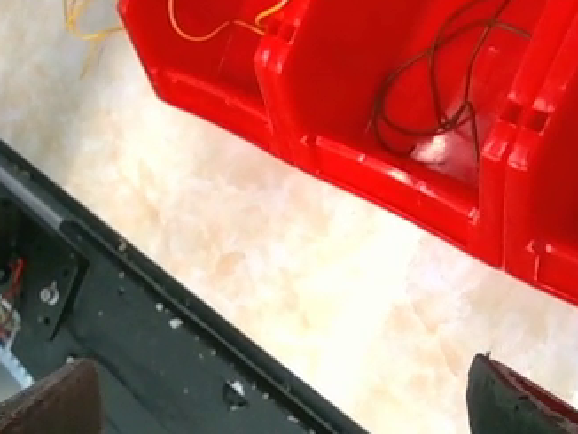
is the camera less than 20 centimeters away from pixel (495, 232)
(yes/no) No
